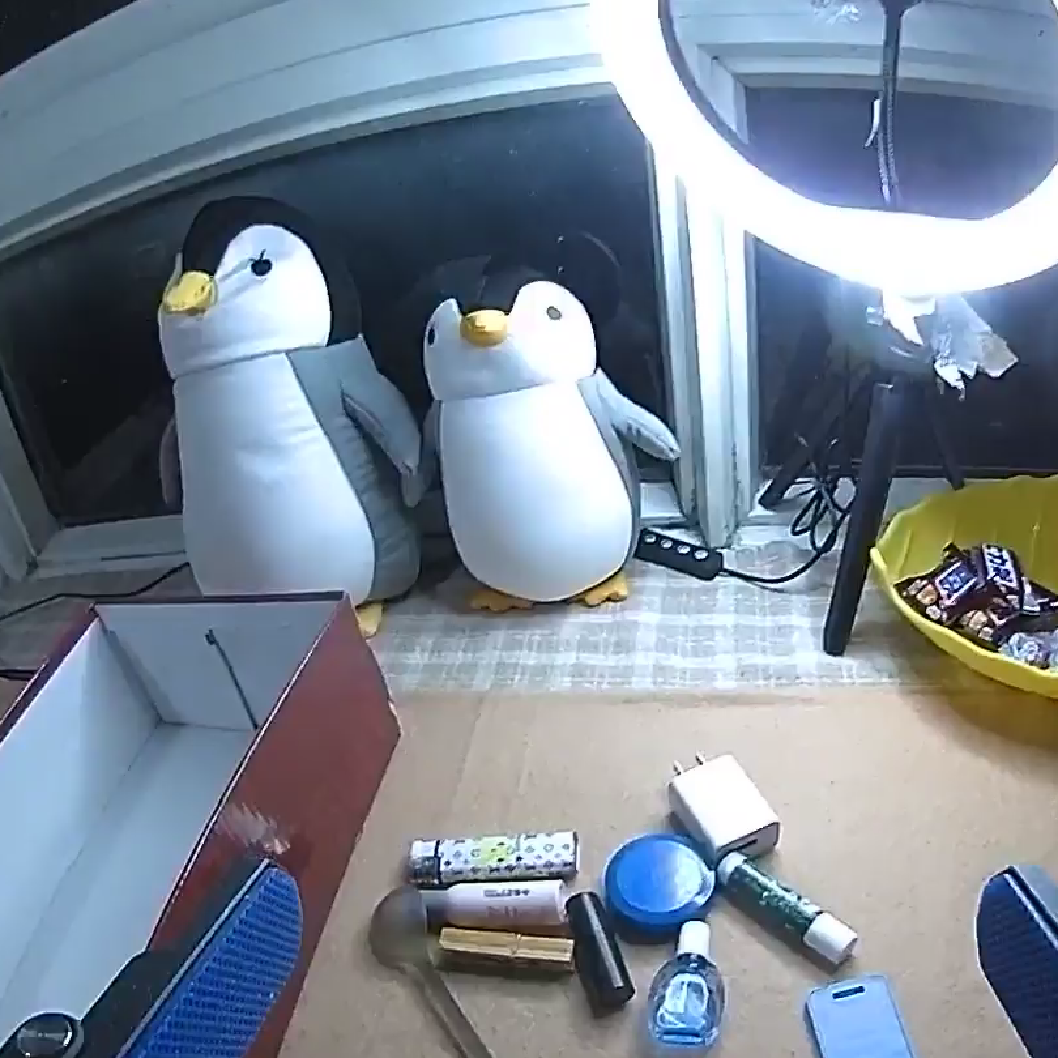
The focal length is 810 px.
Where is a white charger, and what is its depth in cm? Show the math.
Position in the image: (715, 801)
Edge pixels: (690, 768), (754, 856)
Size in the image = √((754 - 690)² + (856 - 768)²) = 109 px
Actual size ≈ 5.1 cm
Depth = focal length × actual size / size in the image = 810 × 5.1 / 109 = 37.9 cm
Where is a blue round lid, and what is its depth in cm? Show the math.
Position in the image: (657, 883)
Edge pixels: (614, 916), (698, 852)
Size in the image = √((698 - 614)² + (916 - 852)²) = 106 px
Actual size ≈ 4.7 cm
Depth = focal length × actual size / size in the image = 810 × 4.7 / 106 = 35.9 cm
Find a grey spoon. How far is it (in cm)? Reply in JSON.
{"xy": [404, 920], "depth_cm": 33.2}
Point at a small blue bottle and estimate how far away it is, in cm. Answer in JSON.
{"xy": [686, 1002], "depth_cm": 29.2}
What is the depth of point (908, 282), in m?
0.359
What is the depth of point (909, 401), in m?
0.418
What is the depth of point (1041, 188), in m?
0.271
